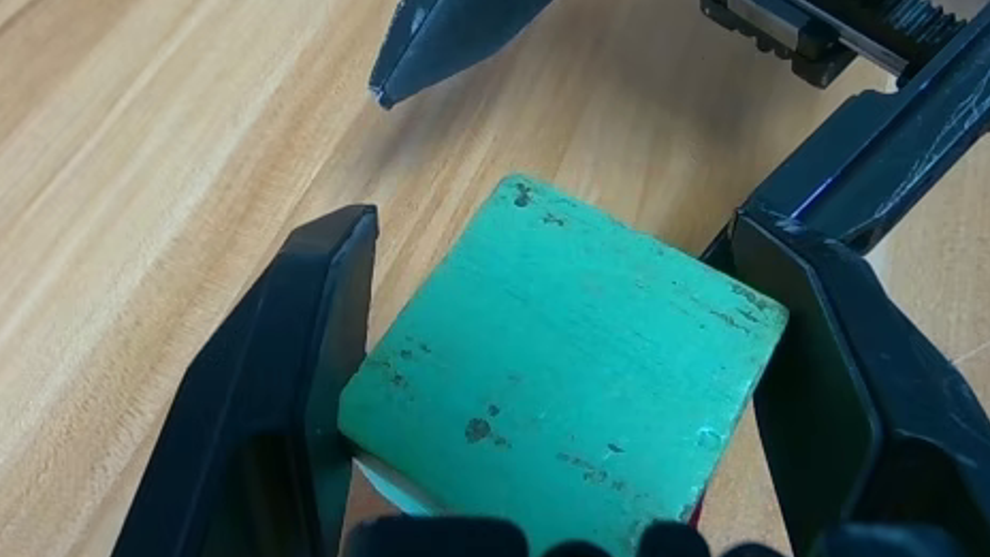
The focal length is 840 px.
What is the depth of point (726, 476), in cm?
18.2
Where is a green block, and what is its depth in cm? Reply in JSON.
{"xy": [564, 365], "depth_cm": 9.4}
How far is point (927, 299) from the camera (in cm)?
21.1
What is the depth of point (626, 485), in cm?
8.7
